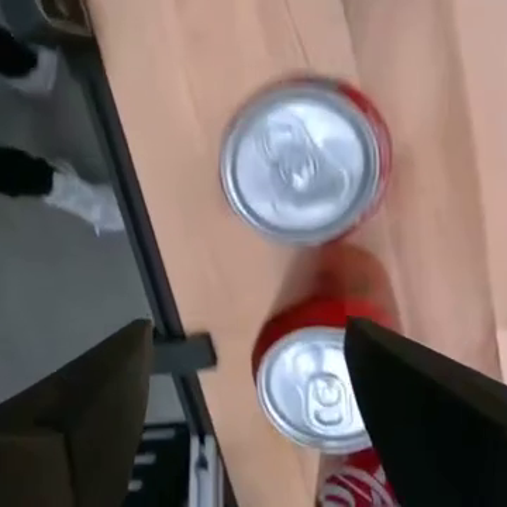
Please estimate how far the red can at pixel <357, 486> lies ahead of the gripper tips along its pointing axis.
A: 48 mm
B: 32 mm
=> A: 48 mm
How far does the silver can at pixel <306, 396> sit from the gripper fingertips?
A: 83 mm
B: 144 mm
C: 249 mm
D: 48 mm
=> A: 83 mm
do i go right to grab the red can at pixel <357, 486>?
A: No
B: Yes
=> B: Yes
